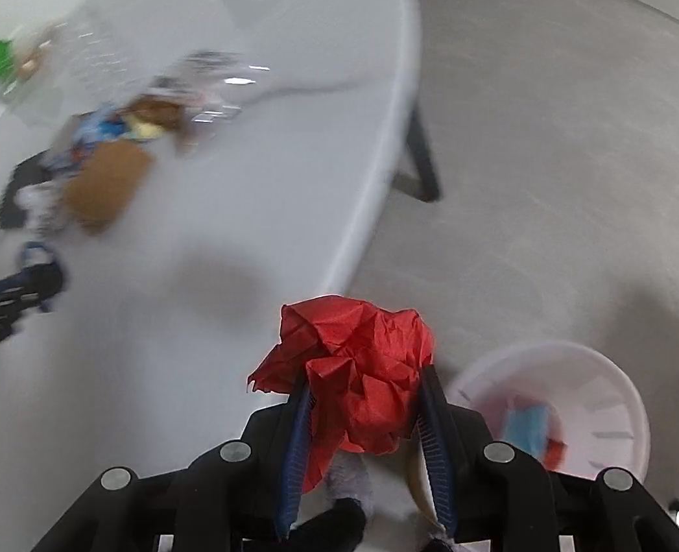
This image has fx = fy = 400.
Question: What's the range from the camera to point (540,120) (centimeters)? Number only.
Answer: 102.9

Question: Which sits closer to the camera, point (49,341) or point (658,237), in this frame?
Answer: point (49,341)

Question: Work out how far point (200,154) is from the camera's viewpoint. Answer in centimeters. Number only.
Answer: 30.2

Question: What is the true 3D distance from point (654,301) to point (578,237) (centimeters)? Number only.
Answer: 26.9

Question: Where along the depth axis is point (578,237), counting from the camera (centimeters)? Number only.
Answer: 89.5

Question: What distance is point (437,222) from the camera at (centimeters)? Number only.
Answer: 102.3

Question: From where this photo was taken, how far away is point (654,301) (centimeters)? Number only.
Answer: 78.0

